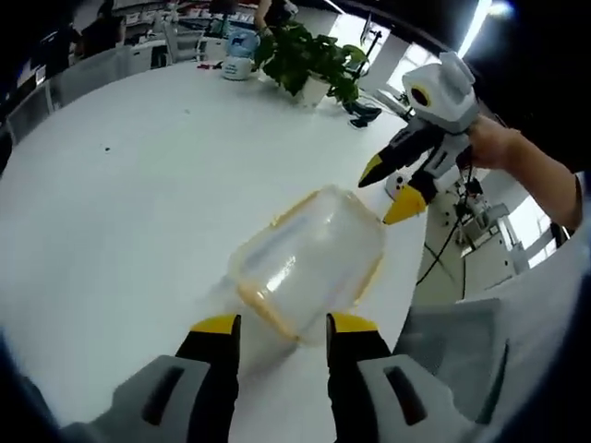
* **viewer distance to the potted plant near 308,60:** 41 cm.
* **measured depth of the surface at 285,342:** 19 cm.
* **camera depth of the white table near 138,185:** 22 cm.
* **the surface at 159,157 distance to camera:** 26 cm.
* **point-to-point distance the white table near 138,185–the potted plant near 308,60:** 52 cm.
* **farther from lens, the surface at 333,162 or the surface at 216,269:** The surface at 333,162.
